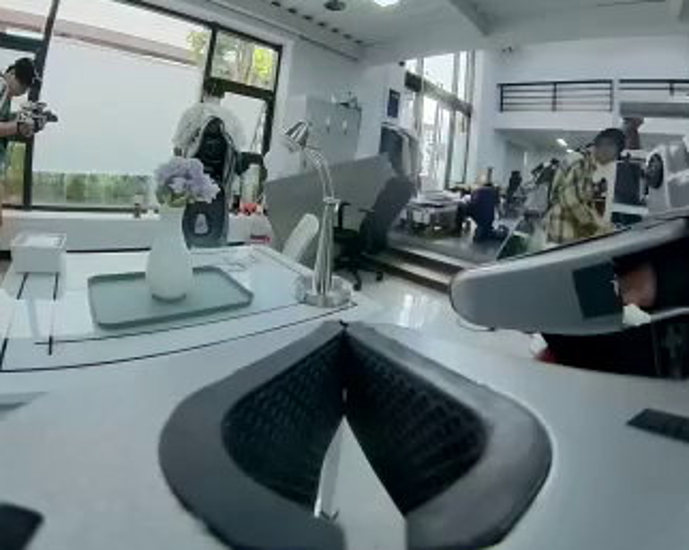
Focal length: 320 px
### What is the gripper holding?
Nothing.

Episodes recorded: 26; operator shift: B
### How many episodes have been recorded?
26 episodes have been recorded.

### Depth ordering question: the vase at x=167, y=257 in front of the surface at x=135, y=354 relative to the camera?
no

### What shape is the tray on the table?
The tray is rectangular with rounded corners.

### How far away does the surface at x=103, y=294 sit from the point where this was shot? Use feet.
approximately 2.1 ft

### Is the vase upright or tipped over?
Upright.

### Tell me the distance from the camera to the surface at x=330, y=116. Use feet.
approximately 11.1 ft

